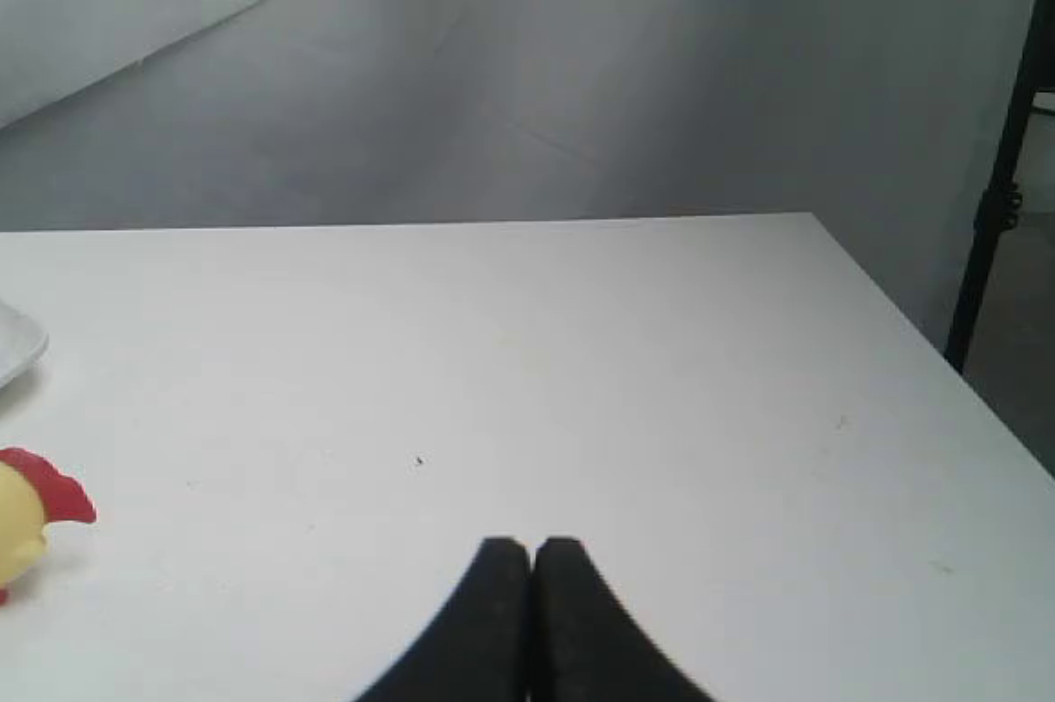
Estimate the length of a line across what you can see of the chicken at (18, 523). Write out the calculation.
Physical span ≈ 4.8 cm
Edge pixels: (18, 448), (18, 575)
Apparent span = 575 − 448 = 127 px
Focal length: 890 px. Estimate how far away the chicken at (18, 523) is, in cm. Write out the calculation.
Depth = focal length × physical span ÷ apparent span = 890 × 4.8 ÷ 127 = 33.6 cm
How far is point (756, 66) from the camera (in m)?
0.81
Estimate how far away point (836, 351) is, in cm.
52.1
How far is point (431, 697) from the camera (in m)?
0.08
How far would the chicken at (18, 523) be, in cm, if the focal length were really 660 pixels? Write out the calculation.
Depth = focal length × physical span ÷ apparent span = 660 × 4.8 ÷ 127 = 24.9 cm
